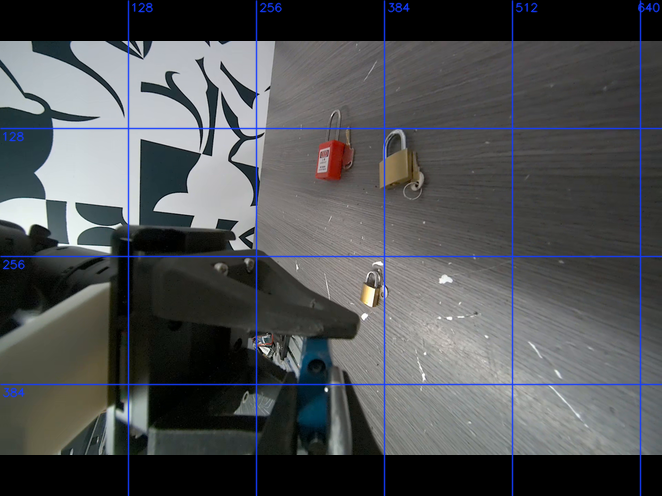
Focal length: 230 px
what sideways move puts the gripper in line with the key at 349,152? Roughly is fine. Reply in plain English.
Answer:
5 cm right to line up with the key at 349,152.
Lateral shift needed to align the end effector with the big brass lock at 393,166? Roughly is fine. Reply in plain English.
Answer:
Something like 8 cm right.
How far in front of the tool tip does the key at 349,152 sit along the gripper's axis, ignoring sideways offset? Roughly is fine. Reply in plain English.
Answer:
I'd say 26 cm.
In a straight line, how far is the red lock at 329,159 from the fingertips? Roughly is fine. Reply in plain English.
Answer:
Distance is 27 cm.
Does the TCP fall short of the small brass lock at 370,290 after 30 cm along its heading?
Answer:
No
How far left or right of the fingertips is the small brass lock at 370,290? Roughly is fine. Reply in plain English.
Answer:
Close to 6 cm right.
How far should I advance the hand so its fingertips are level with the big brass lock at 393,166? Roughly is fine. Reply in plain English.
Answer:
17 cm from the fingertips.
